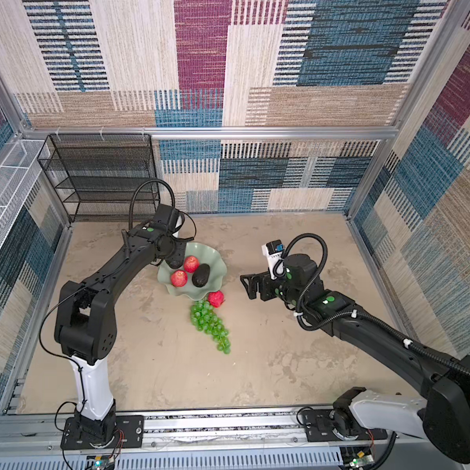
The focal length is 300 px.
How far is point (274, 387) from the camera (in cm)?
81.9
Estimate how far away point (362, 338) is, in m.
0.538
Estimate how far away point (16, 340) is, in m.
0.924
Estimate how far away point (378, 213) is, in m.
1.097
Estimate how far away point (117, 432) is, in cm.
74.2
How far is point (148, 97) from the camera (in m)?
0.888
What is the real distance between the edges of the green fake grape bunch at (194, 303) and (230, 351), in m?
0.176
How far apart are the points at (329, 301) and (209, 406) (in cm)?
43.9
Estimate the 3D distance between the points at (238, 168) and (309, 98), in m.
0.322
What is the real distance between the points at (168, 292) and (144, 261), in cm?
31.3
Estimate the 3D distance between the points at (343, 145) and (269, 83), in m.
0.367
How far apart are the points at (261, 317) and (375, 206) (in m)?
0.620
